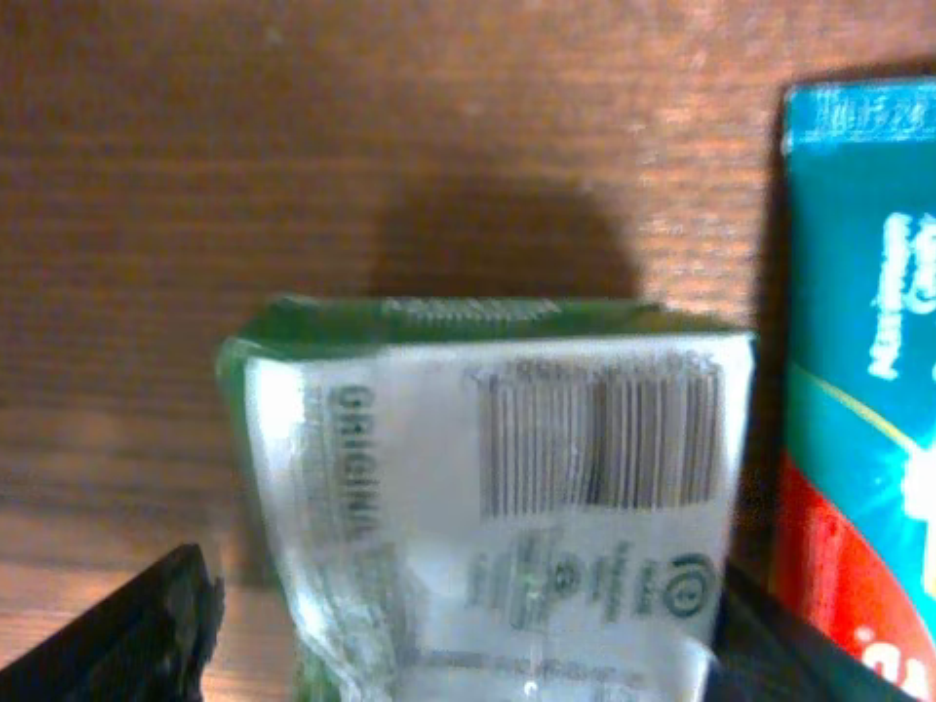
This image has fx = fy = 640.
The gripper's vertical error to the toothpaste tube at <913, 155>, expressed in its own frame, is 2.4 inches up.
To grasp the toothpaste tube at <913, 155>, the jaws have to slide right.
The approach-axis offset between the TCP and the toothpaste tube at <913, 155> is 0.4 inches.
